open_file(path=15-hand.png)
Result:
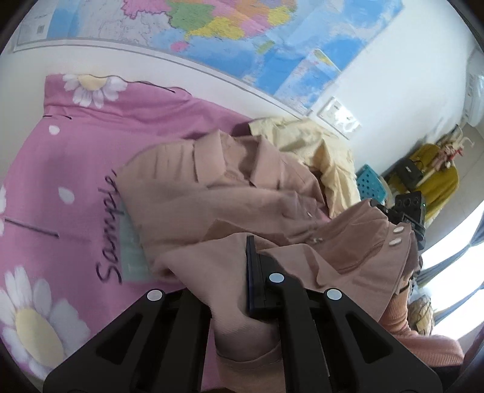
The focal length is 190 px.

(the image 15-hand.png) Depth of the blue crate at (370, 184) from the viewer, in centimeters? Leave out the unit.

80.9

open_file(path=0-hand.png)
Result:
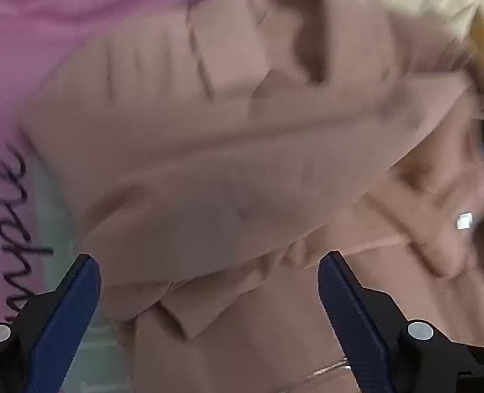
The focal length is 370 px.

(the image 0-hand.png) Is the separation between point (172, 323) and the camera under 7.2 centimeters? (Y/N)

N.

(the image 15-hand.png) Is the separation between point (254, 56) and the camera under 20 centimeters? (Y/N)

N.

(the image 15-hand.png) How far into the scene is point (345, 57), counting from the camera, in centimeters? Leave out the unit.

35.9

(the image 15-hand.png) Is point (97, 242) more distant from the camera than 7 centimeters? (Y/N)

Y.

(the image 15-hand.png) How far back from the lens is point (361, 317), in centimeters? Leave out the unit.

5.2

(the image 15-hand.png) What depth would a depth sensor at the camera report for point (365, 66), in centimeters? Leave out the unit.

38.3

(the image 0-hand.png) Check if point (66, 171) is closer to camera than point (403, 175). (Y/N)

Y.

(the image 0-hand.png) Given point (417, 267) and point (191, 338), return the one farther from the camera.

point (417, 267)

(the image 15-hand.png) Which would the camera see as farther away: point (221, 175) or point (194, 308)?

point (221, 175)

